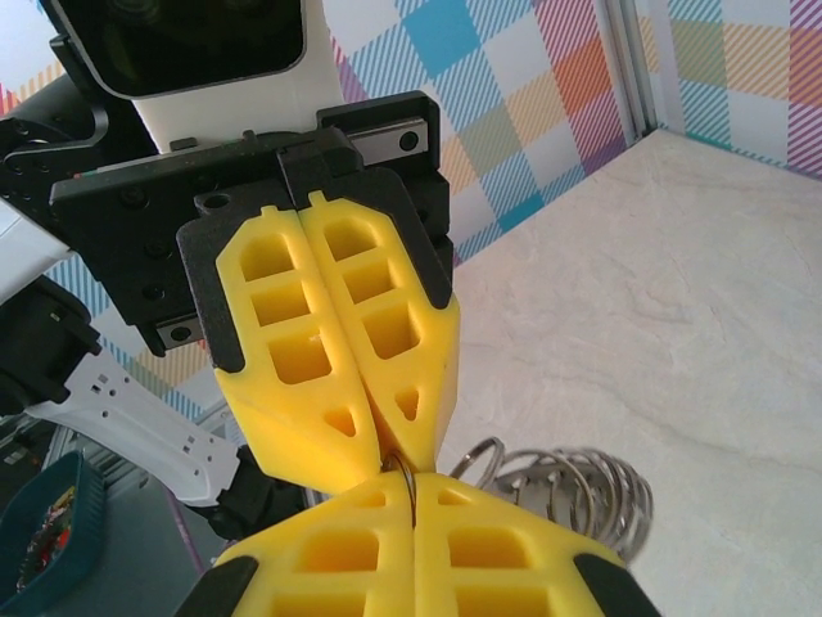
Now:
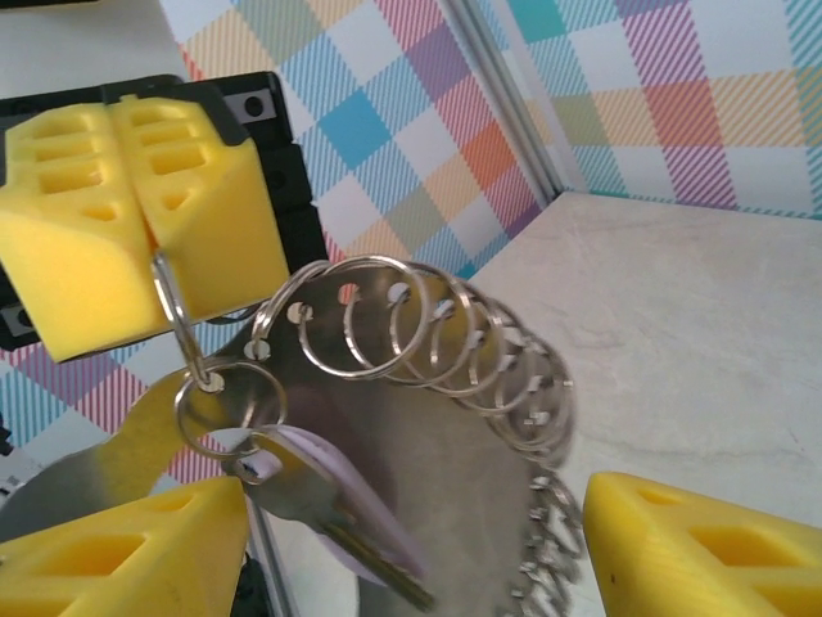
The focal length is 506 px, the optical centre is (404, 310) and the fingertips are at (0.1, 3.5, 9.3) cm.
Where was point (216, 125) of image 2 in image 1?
[415, 263]
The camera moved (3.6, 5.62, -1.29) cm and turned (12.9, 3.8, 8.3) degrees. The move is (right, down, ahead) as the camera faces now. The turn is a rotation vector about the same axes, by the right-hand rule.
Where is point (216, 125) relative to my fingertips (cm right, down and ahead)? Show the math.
Match in image 1: (415, 263)
Lens distortion: small
With the camera's turn undone = (415, 263) rotated by (-12.9, -3.8, -8.3) degrees = (383, 378)
Parallax in y = 378 − 125 = 253 px
Pixels from centre = 378 − 310 = 68 px
Depth = (focal length × move down − pixels from centre × move ahead) / parallax = (506 × 5.62 − 68 × (-1.29)) / 253 = (2843.72 − (-87.72)) / 253 = 2931.44 / 253 = 11.6 cm
Right of the camera = (x − centre x) × depth / focal length = (216 − 404) × 11.6 / 506 = -4.3 cm
Down from the camera = (y − centre y) × depth / focal length = (125 − 310) × 11.6 / 506 = -4.2 cm
Offset = (right, down, depth) − fingertips = (-4.3, -4.2, 11.6) − (0.1, 3.5, 9.3) = (-4.4, -7.7, 2.3) cm
If I closed now, would that point be between the fingertips? no
